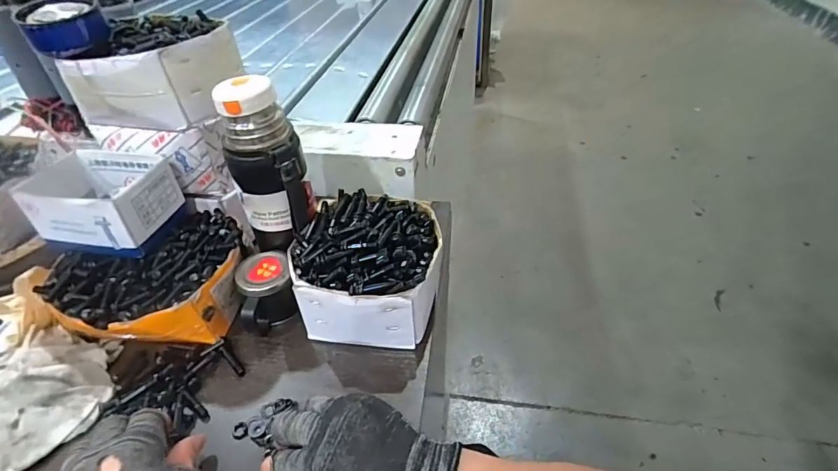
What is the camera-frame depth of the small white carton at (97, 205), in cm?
45.6
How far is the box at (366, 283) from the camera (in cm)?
47.2
